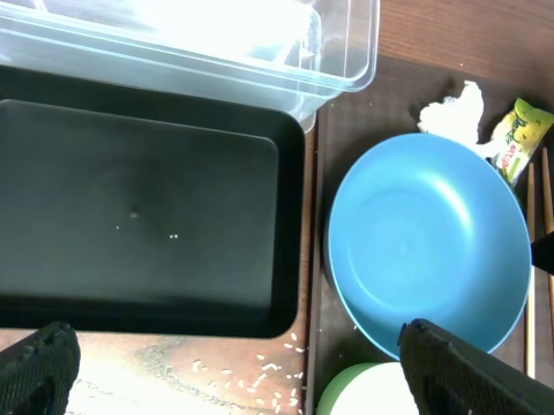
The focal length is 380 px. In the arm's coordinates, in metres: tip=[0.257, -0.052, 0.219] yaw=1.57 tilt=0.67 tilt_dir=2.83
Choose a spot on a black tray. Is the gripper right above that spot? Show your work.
Black tray: at (112, 218)
Where the gripper would land: (170, 295)
Error right in the image ≈ -0.050 m
Error up in the image ≈ 0.062 m
Image right, in the arm's axes = (cos(yaw), sin(yaw)) = (cos(1.57), sin(1.57)) = (0.001, 1.000)
Image up, in the arm's axes = (-sin(yaw), cos(yaw)) = (-1.000, 0.001)
Move = error right × image right + error up × image up = -0.050 × (0.001, 1.000) + 0.062 × (-1.000, 0.001) = (-0.062, -0.050) m
Target = tip + move = (0.257, -0.052) + (-0.062, -0.050) = (0.195, -0.102) m
Distance to move = √((-0.062)² + (-0.050)²) = 0.080 m
Lined up (within 0.02 m)? 0.080 ≥ 0.02, so no
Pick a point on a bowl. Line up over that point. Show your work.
Bowl: at (427, 238)
Where the gripper would land: (170, 295)
Error right in the image ≈ 0.248 m
Error up in the image ≈ 0.054 m
Image right, in the arm's axes = (cos(yaw), sin(yaw)) = (cos(1.57), sin(1.57)) = (0.001, 1.000)
Image up, in the arm's axes = (-sin(yaw), cos(yaw)) = (-1.000, 0.001)
Move = error right × image right + error up × image up = 0.248 × (0.001, 1.000) + 0.054 × (-1.000, 0.001) = (-0.054, 0.248) m
Target = tip + move = (0.257, -0.052) + (-0.054, 0.248) = (0.203, 0.196) m
Distance to move = √((-0.054)² + 0.248²) = 0.254 m
Lined up already (within 0.02 m)? 0.254 ≥ 0.02, so no
